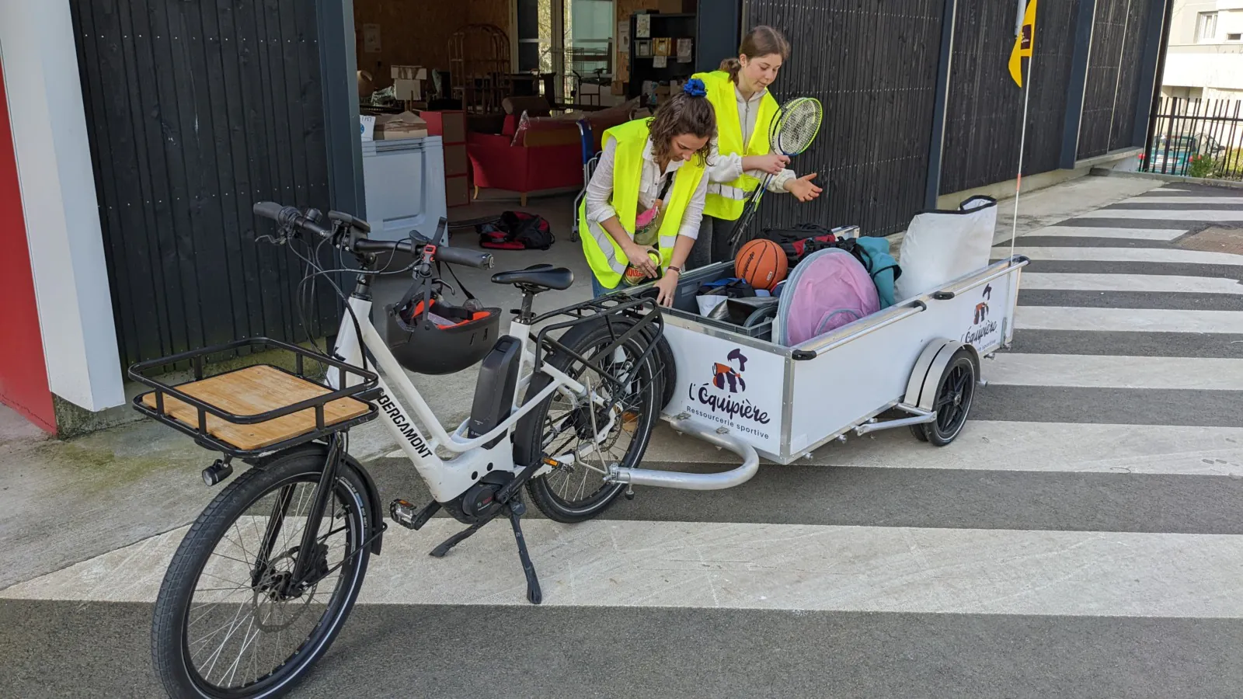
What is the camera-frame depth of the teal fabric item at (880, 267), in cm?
482.0
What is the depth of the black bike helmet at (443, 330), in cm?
311.7
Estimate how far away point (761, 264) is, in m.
4.78
